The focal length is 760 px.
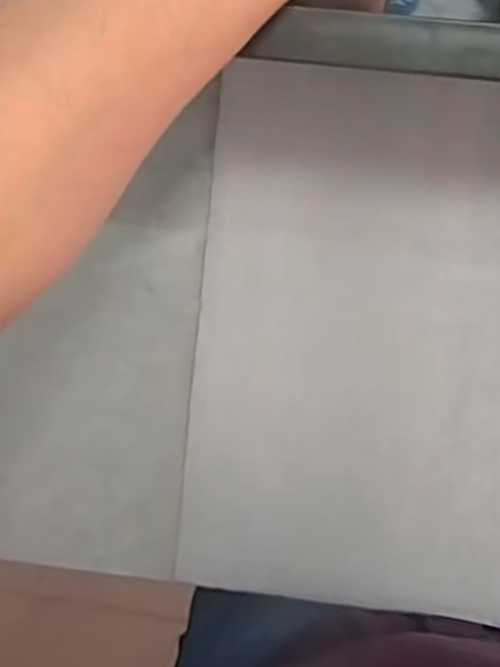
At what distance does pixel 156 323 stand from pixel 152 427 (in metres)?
0.065

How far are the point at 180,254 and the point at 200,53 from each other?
8.42 inches

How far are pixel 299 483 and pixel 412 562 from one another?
0.251 ft

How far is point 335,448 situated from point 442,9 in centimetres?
25.1

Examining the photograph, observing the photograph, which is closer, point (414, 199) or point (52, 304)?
point (414, 199)

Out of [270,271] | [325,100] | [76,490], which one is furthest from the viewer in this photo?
[76,490]

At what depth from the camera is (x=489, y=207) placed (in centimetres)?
39.2

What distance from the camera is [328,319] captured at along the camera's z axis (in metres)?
0.429

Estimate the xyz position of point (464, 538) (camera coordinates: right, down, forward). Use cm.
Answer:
(12.2, 11.0, 45.8)

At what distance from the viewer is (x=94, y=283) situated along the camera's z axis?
1.462 feet

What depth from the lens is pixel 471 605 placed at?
0.469 metres

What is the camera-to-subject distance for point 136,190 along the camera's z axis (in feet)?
1.383

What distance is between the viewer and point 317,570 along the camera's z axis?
1.575ft

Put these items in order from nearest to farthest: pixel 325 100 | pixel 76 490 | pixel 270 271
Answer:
pixel 325 100 < pixel 270 271 < pixel 76 490

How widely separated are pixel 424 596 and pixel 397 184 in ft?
0.767

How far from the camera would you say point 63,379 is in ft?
1.546

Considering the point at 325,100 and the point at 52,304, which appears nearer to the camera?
the point at 325,100

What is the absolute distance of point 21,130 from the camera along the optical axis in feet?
0.614

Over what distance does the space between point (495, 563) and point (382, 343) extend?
5.59 inches

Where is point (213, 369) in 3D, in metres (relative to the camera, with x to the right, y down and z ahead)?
(-0.020, 0.017, 0.448)

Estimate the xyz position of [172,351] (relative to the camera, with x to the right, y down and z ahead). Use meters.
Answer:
(-0.044, 0.007, 0.457)

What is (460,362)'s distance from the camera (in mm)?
423
